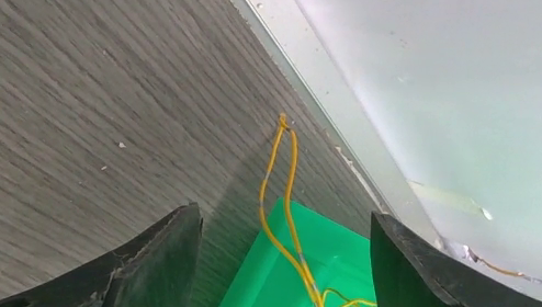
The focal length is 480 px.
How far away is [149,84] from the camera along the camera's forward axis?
0.535 ft

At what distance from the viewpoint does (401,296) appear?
10.2cm

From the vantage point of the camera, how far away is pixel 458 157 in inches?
9.59

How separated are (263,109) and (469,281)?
12.5 cm

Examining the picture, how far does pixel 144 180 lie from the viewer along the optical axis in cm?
16.8

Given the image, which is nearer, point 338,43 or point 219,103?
point 219,103

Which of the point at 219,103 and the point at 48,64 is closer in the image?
the point at 48,64

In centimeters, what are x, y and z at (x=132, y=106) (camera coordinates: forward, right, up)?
(16.0, -4.6, 1.5)

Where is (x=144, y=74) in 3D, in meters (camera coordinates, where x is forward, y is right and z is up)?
(0.161, -0.042, 0.026)

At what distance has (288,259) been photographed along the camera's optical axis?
16.2 cm

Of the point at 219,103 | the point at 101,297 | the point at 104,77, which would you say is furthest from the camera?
the point at 219,103

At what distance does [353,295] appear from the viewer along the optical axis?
0.239 m

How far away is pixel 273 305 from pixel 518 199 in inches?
6.03

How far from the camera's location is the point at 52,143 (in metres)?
0.147

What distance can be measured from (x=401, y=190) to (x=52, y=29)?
0.225 metres

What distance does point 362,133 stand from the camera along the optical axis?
25.9 cm

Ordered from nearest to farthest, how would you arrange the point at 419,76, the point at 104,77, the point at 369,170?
the point at 104,77 < the point at 419,76 < the point at 369,170

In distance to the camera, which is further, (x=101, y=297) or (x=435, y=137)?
(x=435, y=137)

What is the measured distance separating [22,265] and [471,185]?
0.220 m

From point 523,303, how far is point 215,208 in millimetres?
133

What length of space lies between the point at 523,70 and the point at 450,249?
0.222m

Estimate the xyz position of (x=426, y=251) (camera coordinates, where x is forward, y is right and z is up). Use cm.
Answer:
(10.2, 3.4, -2.2)

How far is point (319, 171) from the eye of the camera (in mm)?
226
